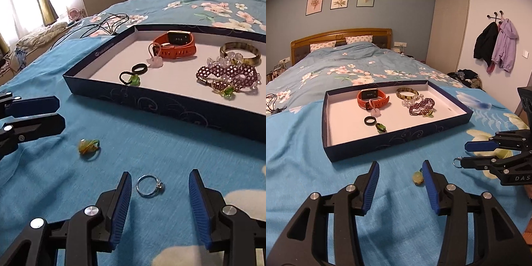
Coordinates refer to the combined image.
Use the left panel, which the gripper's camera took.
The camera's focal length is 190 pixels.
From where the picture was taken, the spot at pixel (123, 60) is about twenty-nine centimetres away.
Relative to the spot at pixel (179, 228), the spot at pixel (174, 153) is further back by four centimetres.
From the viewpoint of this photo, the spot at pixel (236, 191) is eleven centimetres away.
